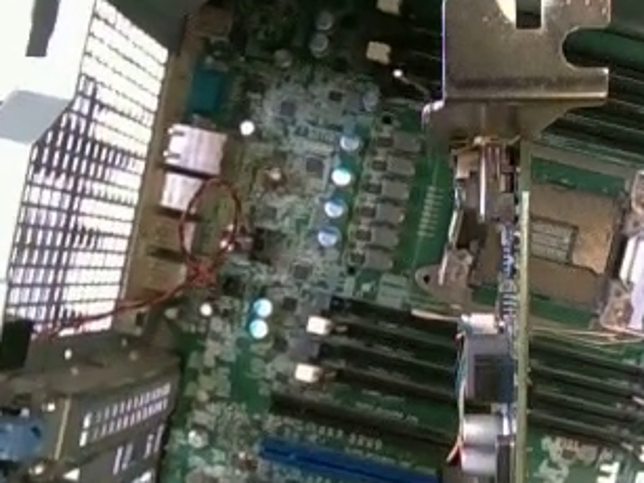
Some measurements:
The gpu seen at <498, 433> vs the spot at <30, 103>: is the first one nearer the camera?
Yes
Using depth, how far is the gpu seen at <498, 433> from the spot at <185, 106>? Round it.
I get 25 centimeters.
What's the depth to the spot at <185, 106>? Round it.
I'd say 36 centimeters.
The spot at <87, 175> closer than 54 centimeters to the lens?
Yes
